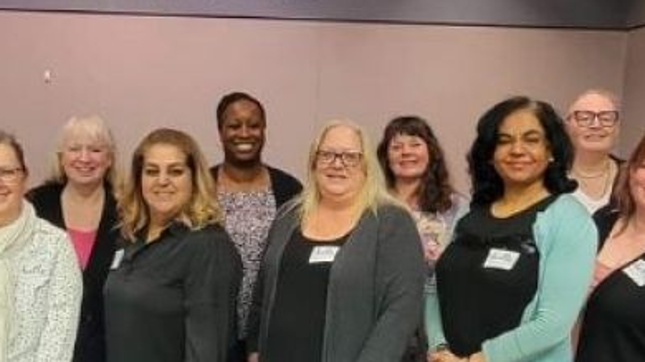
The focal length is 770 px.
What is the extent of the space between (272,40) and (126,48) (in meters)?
0.76

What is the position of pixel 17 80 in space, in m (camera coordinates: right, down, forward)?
(-1.57, -0.52, 3.85)

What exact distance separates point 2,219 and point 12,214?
0.03m

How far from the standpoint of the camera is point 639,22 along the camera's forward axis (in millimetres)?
4419

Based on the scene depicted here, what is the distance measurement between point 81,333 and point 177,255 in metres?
0.44

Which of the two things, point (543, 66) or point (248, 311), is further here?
point (543, 66)

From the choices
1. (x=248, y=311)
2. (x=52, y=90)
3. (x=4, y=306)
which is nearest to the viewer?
(x=4, y=306)

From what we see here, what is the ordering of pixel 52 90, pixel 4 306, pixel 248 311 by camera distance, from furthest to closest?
pixel 52 90
pixel 248 311
pixel 4 306

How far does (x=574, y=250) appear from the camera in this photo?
1.89 metres

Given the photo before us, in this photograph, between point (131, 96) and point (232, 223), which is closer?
point (232, 223)

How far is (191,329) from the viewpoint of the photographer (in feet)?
6.19

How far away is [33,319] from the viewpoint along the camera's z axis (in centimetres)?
182

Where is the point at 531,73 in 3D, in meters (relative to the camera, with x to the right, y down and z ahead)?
(1.11, -0.57, 4.46)

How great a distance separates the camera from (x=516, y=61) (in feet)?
14.5

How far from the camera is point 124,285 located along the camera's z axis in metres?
1.90

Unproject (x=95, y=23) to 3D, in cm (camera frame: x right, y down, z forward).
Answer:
(-117, -80, 392)

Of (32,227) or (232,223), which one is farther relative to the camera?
(232,223)

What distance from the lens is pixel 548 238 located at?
75.2 inches

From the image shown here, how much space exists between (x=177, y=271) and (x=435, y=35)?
2.79 meters

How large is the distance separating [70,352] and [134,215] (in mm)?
395

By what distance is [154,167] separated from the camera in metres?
1.93

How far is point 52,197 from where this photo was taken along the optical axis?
2.30m

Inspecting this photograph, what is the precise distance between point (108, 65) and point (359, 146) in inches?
93.2
